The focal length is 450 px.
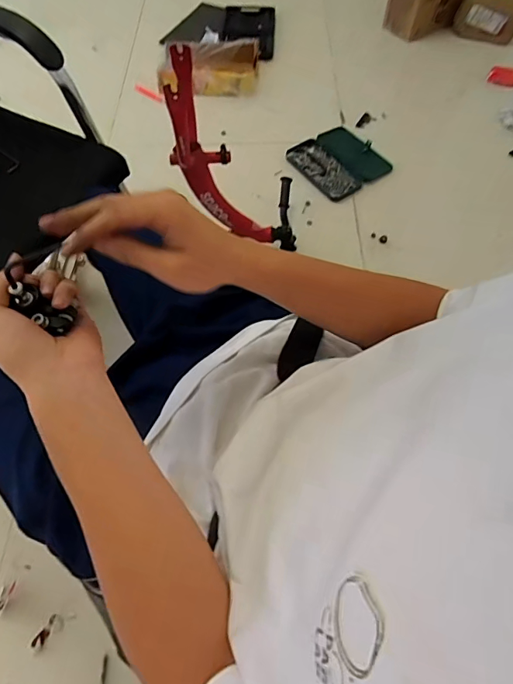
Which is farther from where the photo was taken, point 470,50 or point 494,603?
point 470,50

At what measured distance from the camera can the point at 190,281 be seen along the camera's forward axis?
1.121ft

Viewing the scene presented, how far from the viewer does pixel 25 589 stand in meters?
0.895

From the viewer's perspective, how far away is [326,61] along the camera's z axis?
5.821 feet

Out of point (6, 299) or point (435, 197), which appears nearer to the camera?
point (6, 299)

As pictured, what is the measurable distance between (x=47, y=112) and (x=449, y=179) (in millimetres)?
1512

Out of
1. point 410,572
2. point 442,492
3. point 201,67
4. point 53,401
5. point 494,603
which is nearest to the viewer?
point 494,603

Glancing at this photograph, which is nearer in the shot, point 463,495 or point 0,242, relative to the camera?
point 463,495

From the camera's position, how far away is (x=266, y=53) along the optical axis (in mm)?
1627

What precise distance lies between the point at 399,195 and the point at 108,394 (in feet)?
3.914

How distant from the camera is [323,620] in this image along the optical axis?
0.800ft

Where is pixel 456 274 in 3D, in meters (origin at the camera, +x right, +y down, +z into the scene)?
(0.515, -0.185, 1.208)

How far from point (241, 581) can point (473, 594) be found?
0.169 meters

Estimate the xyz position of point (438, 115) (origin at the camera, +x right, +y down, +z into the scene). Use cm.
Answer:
(58.9, -74.3, 144.0)

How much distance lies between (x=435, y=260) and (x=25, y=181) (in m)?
1.009

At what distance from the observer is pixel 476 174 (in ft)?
4.329

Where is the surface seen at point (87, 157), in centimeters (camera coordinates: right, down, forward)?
(-32.1, -35.2, 79.1)

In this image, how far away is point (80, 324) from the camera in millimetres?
344

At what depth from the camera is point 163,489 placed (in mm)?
340

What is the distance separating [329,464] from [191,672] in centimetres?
14.8

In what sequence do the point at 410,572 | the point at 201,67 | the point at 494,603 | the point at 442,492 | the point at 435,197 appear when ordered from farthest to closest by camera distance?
the point at 201,67 > the point at 435,197 > the point at 442,492 > the point at 410,572 > the point at 494,603

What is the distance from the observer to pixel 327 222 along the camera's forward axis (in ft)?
4.143

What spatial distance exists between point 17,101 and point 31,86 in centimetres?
8.9
